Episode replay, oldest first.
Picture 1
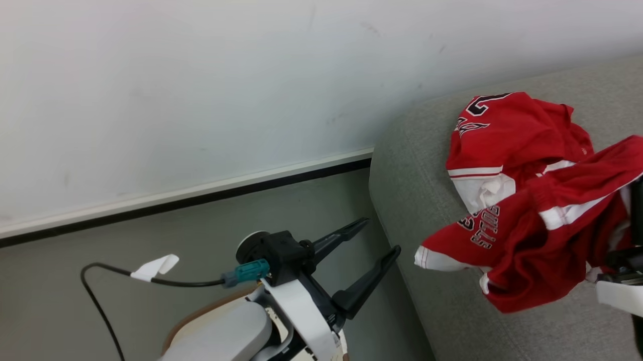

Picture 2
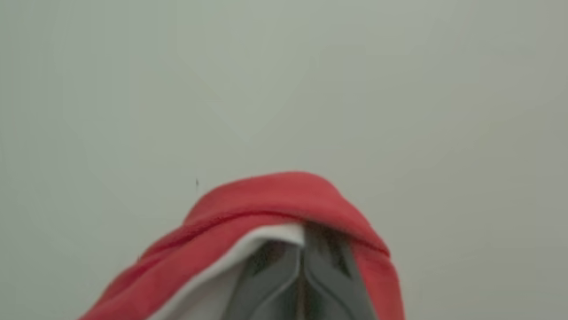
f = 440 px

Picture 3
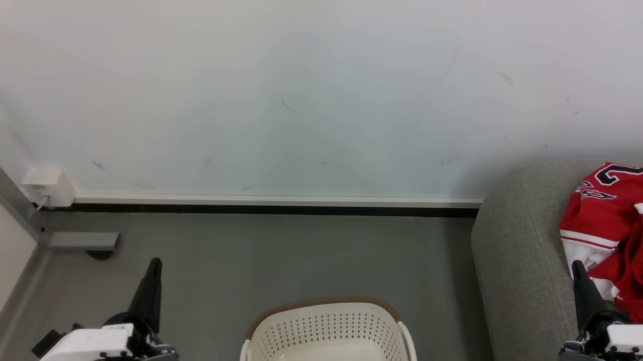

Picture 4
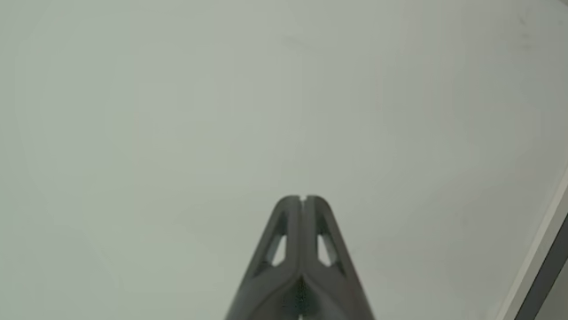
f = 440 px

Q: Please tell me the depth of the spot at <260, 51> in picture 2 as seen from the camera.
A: Estimated at 0.583 m.
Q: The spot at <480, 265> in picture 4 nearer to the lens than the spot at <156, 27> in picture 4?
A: nope
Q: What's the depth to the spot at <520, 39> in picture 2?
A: 0.615 m.
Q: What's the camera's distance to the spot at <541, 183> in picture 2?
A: The spot at <541, 183> in picture 2 sits about 0.634 m away.
